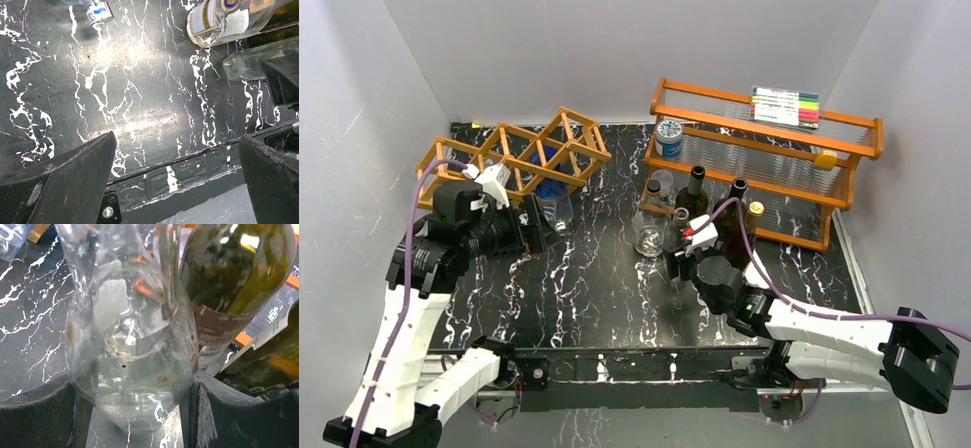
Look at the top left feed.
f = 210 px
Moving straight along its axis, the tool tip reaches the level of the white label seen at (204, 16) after 28.4 centimetres.
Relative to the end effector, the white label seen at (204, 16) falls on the right.
